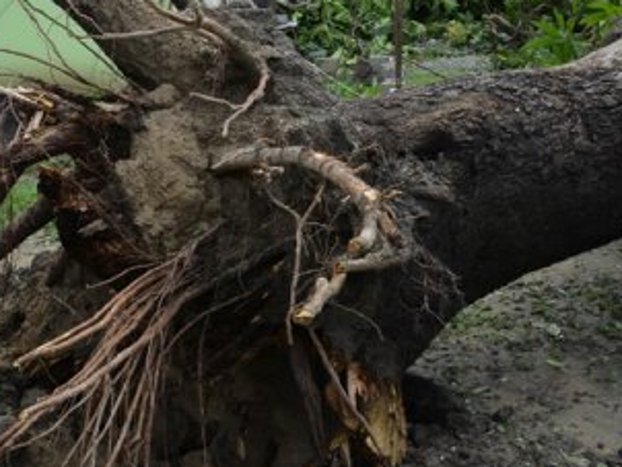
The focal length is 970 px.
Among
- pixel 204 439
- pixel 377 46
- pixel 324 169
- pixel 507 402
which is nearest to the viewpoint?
pixel 324 169

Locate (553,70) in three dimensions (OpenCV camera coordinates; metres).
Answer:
(0.97, -0.66, 3.94)

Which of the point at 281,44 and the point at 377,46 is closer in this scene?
the point at 281,44

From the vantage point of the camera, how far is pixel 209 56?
3190mm

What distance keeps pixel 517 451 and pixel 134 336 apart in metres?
1.32

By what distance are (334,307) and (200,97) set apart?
0.79 metres

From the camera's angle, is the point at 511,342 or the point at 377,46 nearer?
the point at 511,342

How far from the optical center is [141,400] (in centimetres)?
275

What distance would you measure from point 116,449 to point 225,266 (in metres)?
0.67

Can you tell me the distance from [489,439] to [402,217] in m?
0.87

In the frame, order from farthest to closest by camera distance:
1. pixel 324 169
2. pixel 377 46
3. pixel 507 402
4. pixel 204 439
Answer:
pixel 377 46
pixel 507 402
pixel 204 439
pixel 324 169

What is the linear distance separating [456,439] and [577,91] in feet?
4.82

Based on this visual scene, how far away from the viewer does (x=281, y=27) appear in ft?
11.4

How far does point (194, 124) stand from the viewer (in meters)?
3.05

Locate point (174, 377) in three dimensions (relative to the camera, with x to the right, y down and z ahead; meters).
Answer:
(-0.45, 0.47, 3.20)

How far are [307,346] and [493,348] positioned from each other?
54.0 inches

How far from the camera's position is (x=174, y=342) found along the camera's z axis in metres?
2.83

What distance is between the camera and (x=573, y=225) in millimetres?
3841

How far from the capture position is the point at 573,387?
12.3 ft

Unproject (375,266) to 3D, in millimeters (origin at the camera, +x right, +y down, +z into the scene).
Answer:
(154, 77, 2344)

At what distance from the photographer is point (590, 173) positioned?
378 cm

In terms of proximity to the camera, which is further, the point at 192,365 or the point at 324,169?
the point at 192,365

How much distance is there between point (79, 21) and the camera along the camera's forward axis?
10.4 ft
